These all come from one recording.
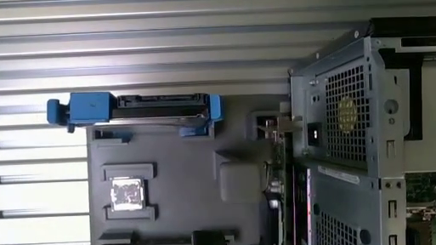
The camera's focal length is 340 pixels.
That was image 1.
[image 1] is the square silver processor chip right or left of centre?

Left.

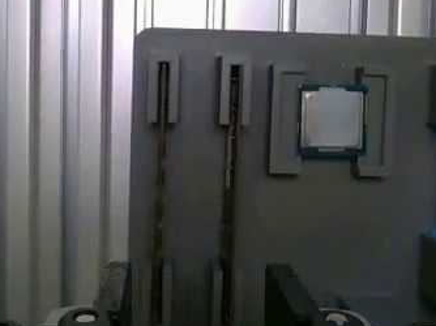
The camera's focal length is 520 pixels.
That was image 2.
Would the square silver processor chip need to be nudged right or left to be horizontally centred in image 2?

Left.

